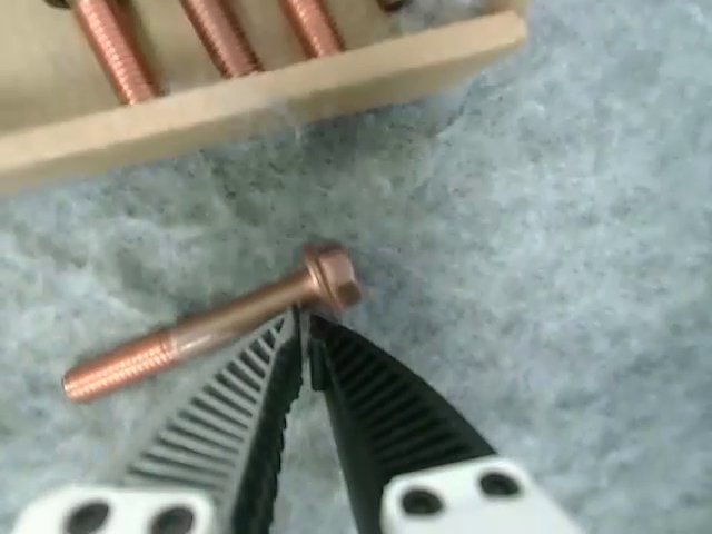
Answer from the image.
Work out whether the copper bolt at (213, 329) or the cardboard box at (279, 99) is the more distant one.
the copper bolt
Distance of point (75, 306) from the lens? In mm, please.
121 mm
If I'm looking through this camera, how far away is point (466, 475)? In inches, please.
3.0 in
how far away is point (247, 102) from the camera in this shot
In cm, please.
9.0 cm
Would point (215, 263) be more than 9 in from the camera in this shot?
no
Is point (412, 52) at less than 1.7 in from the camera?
no
